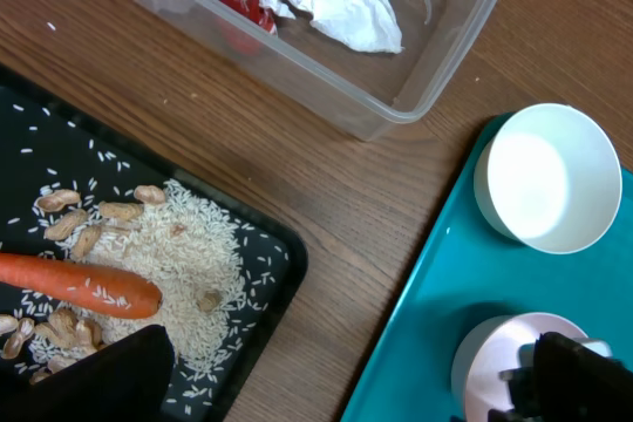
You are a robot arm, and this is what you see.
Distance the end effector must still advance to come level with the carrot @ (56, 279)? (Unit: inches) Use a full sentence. The fingertips would come level with the carrot @ (56, 279) after a forward move of 5.3 inches.
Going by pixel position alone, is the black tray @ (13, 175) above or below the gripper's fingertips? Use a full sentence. In the image, the black tray @ (13, 175) is above the gripper's fingertips.
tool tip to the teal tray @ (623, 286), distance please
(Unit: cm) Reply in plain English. Straight-line range from the fingertips to the teal tray @ (623, 286): 37.1 centimetres.
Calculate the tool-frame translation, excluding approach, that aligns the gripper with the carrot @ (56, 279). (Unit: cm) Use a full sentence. Aligning the claw with the carrot @ (56, 279) in the tool frame takes 19.8 centimetres left and 7.8 centimetres down.
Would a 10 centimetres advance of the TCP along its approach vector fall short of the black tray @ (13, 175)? yes
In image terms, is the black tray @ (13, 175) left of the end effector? yes
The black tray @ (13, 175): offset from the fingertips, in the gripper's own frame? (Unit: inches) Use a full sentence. In the end effector's own frame, reaching the black tray @ (13, 175) takes a move of 9.5 inches left, 0.8 inches down and 7.1 inches forward.
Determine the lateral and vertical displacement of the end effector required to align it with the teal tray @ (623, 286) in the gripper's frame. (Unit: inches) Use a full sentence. Aligning the claw with the teal tray @ (623, 286) in the tool frame takes 10.1 inches right and 5.9 inches down.
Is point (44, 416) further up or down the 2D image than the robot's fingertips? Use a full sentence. In the 2D image, point (44, 416) appears further down.
